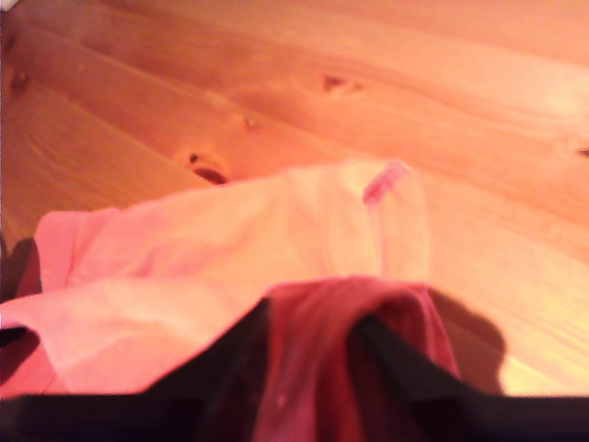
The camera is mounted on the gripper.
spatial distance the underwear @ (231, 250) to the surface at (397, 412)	14 centimetres.
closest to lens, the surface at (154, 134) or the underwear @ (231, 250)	The underwear @ (231, 250).
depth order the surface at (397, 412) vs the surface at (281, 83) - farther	The surface at (281, 83).
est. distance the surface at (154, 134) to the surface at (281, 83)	9 centimetres.
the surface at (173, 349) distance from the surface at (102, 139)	18 centimetres.
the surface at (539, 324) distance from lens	16 centimetres.
